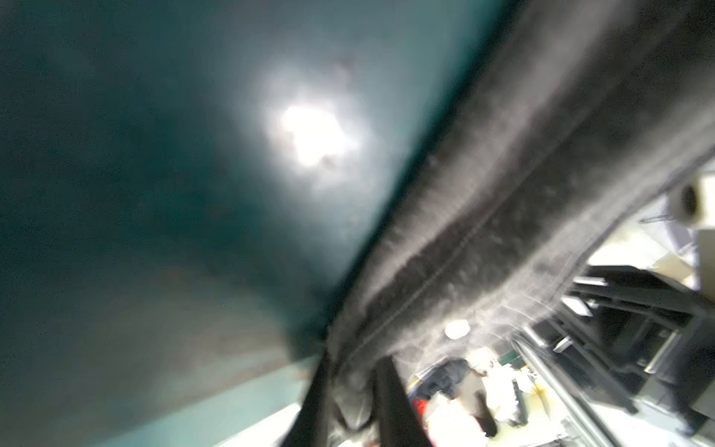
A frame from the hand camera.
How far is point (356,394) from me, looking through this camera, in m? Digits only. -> 0.087
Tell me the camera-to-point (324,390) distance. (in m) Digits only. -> 0.072
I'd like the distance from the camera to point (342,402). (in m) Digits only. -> 0.087
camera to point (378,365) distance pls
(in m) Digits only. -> 0.083
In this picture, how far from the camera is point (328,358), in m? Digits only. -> 0.086
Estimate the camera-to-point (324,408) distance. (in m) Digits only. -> 0.067
